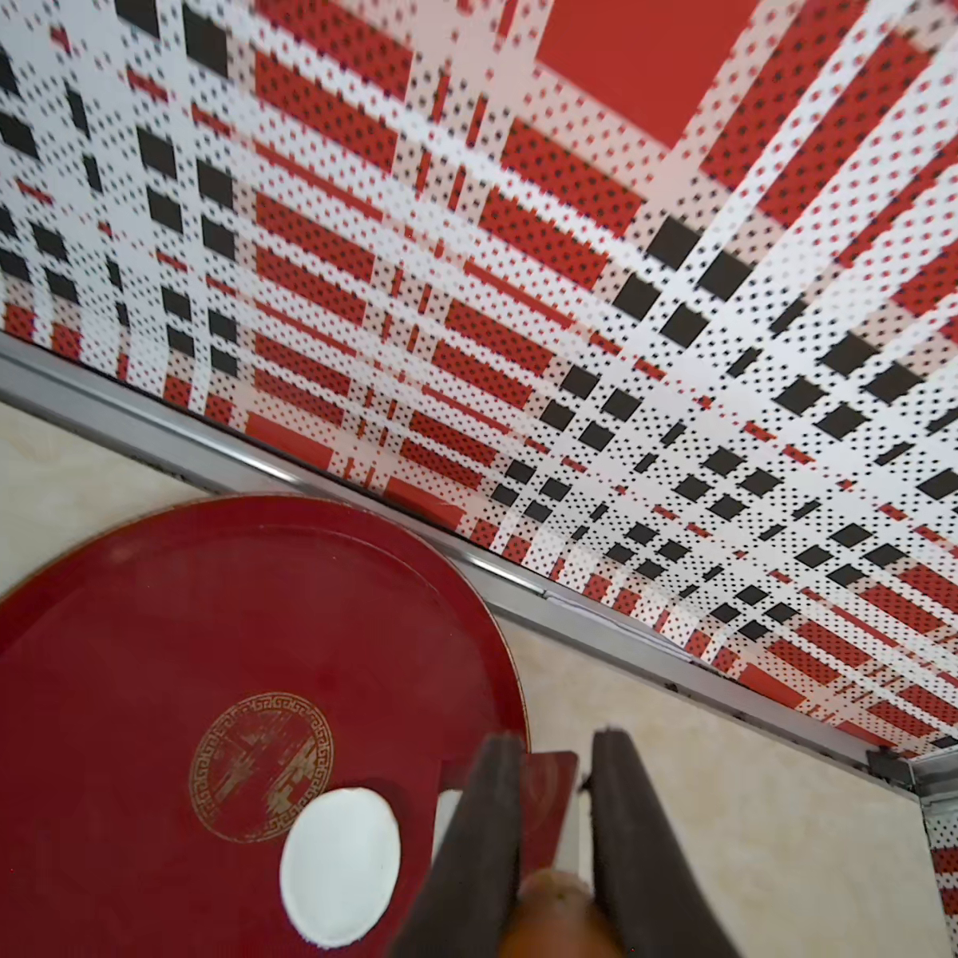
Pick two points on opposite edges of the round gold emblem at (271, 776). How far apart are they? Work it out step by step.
Actual size: about 6.6 cm
Edge pixels: (212, 724), (304, 805)
Size in pixels = sqrt((304 - 212)^2 + (805 - 724)^2) = 123 px
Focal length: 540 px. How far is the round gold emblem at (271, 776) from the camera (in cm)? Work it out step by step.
Depth = focal length * actual size / size in pixels = 540 * 6.6 / 123 = 29.0 cm
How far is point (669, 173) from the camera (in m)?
0.241
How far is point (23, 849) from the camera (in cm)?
24.3
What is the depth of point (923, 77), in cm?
19.8
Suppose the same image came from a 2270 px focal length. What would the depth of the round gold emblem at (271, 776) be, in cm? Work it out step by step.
Depth = focal length * actual size / size in pixels = 2270 * 6.6 / 123 = 121.8 cm
